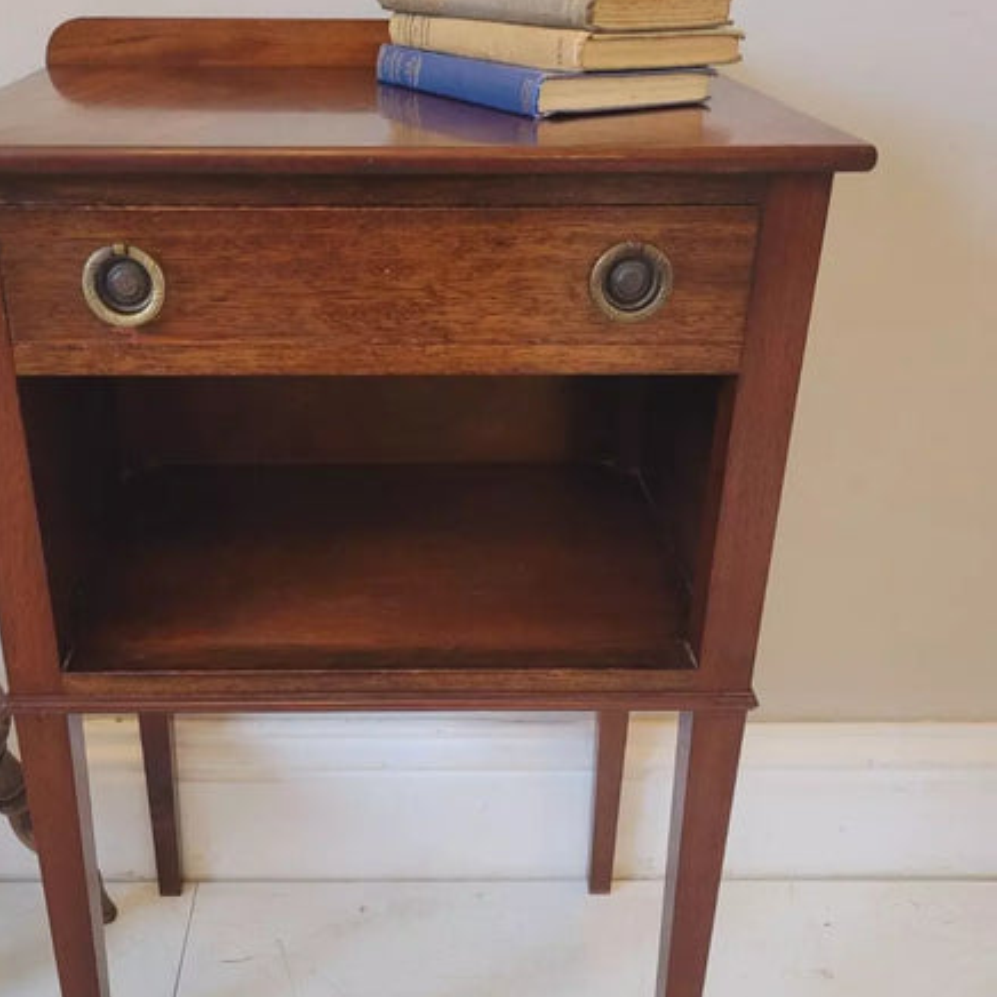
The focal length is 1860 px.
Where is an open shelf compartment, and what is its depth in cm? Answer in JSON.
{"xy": [371, 522], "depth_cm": 109.5}
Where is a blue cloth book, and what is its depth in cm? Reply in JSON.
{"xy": [538, 83], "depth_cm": 89.5}
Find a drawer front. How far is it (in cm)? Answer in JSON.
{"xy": [378, 289], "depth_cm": 86.9}
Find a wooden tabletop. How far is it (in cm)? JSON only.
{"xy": [318, 115], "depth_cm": 92.5}
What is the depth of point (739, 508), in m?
0.921
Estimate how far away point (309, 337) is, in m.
0.879
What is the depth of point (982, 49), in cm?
115.1
